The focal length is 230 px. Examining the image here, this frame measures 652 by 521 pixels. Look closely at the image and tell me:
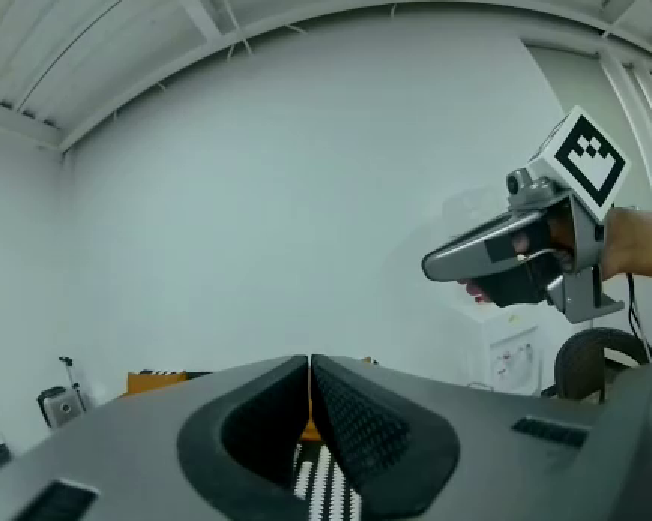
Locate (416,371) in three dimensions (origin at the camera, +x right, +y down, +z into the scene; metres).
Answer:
(0.509, 0.622, 1.175)

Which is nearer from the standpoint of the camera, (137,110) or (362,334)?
(362,334)

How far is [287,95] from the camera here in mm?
1284

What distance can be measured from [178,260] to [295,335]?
0.915 m

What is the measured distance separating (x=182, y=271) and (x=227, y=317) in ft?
1.452

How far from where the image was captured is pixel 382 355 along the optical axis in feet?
3.932

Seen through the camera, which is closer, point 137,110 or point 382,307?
point 382,307

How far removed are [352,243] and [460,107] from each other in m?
1.142

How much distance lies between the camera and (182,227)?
133.9 centimetres

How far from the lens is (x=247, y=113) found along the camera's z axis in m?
1.310

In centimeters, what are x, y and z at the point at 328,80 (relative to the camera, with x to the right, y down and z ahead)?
(3.1, -119.4, 125.9)

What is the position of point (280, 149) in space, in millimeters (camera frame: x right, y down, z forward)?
(-276, -682, 1283)

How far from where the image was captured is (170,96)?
1381 mm

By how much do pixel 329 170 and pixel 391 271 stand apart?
2.179ft

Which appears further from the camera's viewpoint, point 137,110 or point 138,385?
point 137,110

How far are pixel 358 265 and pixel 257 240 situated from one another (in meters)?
0.592

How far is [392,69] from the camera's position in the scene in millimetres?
1216

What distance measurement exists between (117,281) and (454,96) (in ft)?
9.109

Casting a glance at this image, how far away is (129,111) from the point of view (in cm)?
142.9

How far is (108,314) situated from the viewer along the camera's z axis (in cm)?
139.3

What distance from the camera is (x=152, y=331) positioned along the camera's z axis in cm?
135.5
